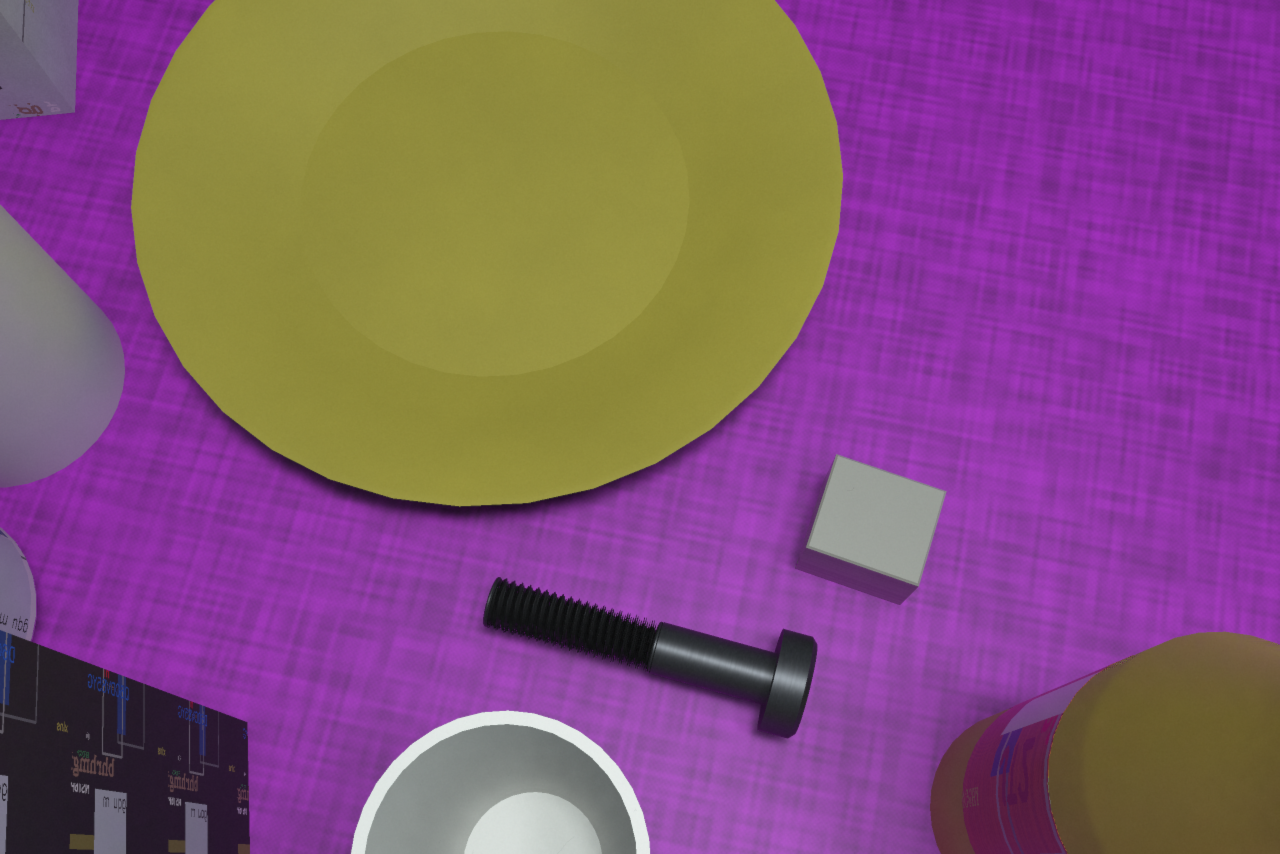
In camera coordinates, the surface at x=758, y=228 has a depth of 426 millimetres.
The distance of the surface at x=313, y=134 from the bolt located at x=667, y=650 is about 221 millimetres.
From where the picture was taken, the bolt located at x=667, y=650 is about 370 millimetres away.
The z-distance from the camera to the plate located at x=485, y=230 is 436 millimetres.
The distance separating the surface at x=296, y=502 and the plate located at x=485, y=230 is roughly 111 millimetres.
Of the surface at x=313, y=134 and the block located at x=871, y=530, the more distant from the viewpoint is the surface at x=313, y=134.
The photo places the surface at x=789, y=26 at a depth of 439 millimetres.
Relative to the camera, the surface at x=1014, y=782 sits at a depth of 294 millimetres.
